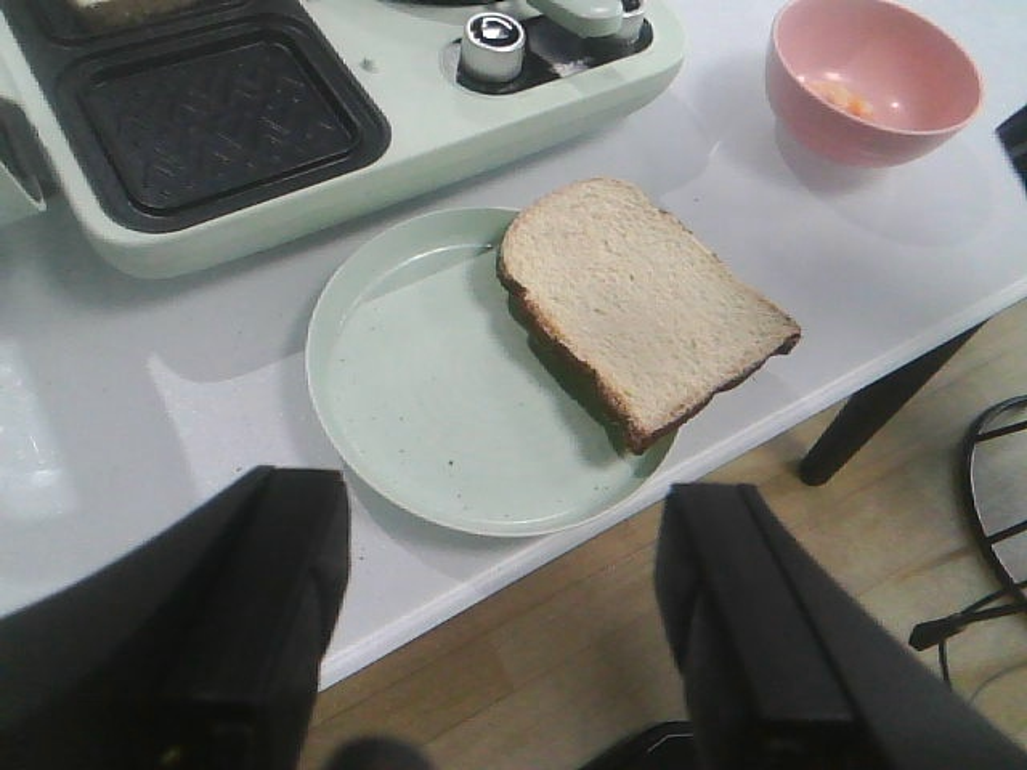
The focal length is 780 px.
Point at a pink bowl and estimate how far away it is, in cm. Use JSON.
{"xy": [872, 87], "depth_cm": 53.9}
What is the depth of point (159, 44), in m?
0.406
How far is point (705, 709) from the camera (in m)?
0.089
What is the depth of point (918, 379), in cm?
99.9
